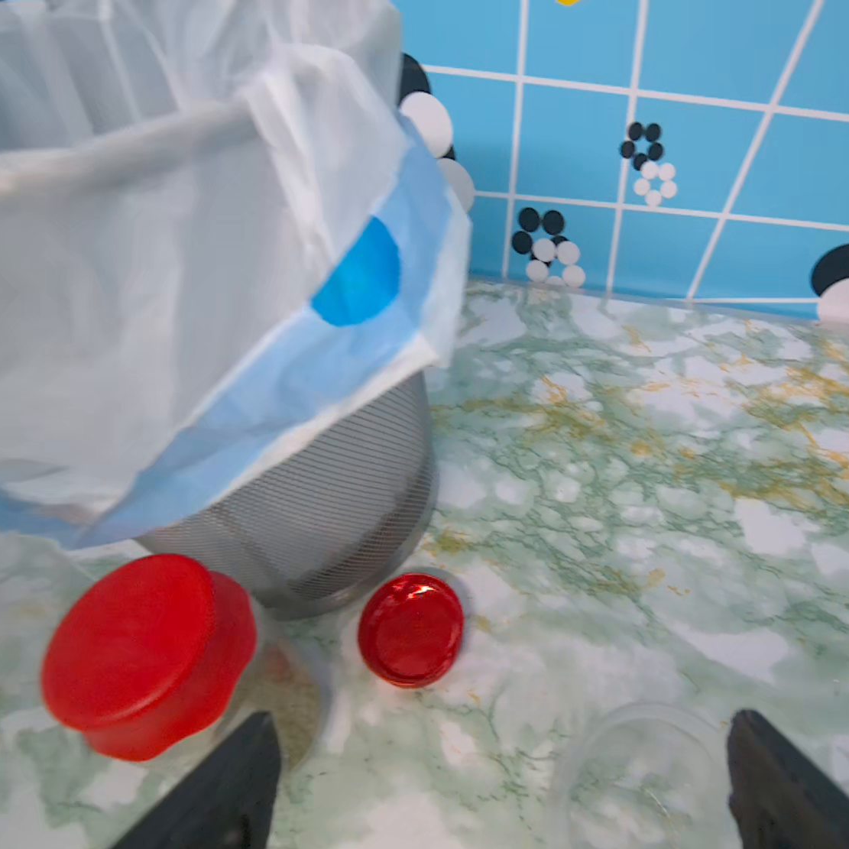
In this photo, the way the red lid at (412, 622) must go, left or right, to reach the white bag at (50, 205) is left.
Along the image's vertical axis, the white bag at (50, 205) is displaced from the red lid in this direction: up.
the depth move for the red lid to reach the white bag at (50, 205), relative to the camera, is closer
